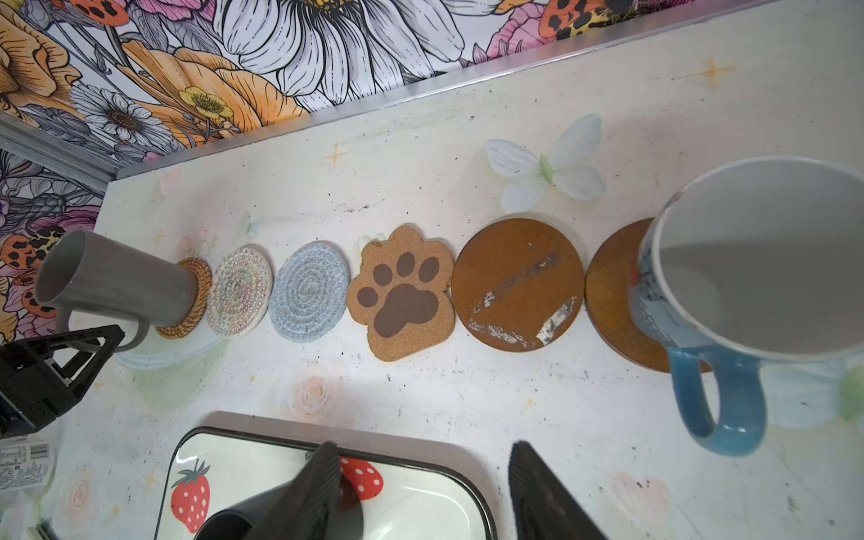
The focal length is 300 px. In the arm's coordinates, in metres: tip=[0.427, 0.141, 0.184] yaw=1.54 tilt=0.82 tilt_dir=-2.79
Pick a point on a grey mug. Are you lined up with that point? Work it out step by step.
Grey mug: at (97, 276)
Spot straight below the gripper: (496, 407)
Offset right in the picture ~ -0.379 m
Offset up in the picture ~ 0.117 m
Picture right, in the arm's axes = (cos(yaw), sin(yaw)) = (cos(1.54), sin(1.54)) = (0.031, 1.000)
Picture up, in the arm's axes = (-sin(yaw), cos(yaw)) = (-1.000, 0.031)
Move = offset right * picture right + offset up * picture up = -0.379 * (0.031, 1.000) + 0.117 * (-1.000, 0.031) = (-0.129, -0.375) m
New position = tip + move = (0.427, 0.141) + (-0.129, -0.375) = (0.298, -0.234) m
Distance to move = sqrt((-0.129)**2 + (-0.375)**2) = 0.397 m
Lined up (within 0.02 m)? 0.397 >= 0.02, so no
